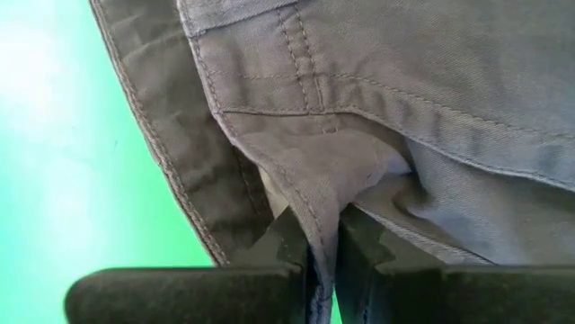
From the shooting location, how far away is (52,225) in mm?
169

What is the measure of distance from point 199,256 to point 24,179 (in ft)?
0.38

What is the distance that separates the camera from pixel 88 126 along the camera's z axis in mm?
167

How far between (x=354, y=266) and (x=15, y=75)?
8.58 inches

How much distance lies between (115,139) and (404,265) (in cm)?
16.5

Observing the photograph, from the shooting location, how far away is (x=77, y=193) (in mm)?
168

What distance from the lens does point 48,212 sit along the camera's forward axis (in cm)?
16.9

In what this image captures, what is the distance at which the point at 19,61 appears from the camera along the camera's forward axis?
171 millimetres

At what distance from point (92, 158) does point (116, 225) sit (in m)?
0.04

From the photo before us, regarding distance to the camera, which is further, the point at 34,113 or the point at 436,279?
the point at 34,113

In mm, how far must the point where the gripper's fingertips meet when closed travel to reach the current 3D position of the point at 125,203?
116

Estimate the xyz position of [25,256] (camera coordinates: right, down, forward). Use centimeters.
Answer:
(-15.4, 5.7, 17.1)

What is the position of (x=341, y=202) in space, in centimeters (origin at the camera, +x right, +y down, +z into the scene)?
(1.7, 1.2, 8.7)

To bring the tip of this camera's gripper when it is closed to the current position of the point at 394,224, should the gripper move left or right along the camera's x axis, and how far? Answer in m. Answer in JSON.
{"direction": "right", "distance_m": 0.038}

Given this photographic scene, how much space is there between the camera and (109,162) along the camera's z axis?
0.543 feet

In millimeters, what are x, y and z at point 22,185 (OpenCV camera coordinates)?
(-157, 15, 171)

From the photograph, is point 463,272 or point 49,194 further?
point 49,194

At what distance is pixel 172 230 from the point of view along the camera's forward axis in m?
0.16

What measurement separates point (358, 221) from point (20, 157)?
201 mm

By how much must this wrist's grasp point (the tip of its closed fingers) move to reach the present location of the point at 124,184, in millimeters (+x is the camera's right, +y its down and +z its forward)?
(-102, -5, 55)

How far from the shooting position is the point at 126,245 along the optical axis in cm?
16.4

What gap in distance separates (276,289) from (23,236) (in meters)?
0.21

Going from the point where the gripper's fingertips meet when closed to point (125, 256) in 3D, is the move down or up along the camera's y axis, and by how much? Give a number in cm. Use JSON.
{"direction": "down", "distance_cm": 3.6}

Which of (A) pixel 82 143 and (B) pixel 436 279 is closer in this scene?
(B) pixel 436 279

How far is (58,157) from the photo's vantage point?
6.64 inches
